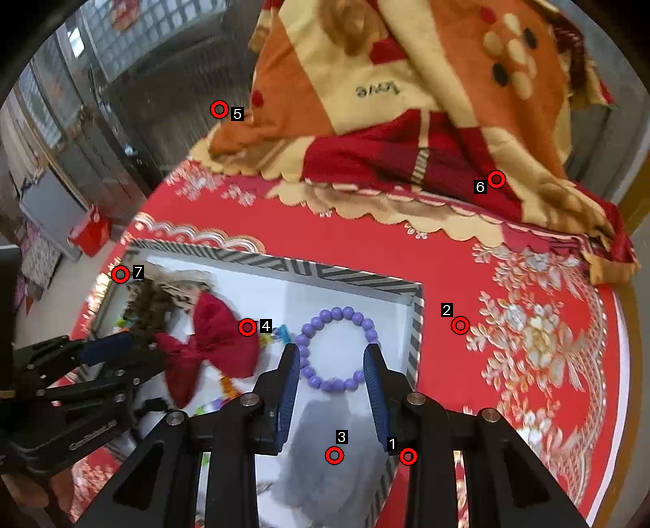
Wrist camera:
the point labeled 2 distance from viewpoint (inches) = 7.6
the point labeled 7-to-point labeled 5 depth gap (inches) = 11.5
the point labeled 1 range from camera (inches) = 6.0
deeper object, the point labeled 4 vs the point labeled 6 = point labeled 6
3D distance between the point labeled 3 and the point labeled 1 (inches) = 2.2
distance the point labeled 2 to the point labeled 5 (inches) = 29.6
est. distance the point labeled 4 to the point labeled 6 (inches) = 12.4
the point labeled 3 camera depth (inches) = 6.1
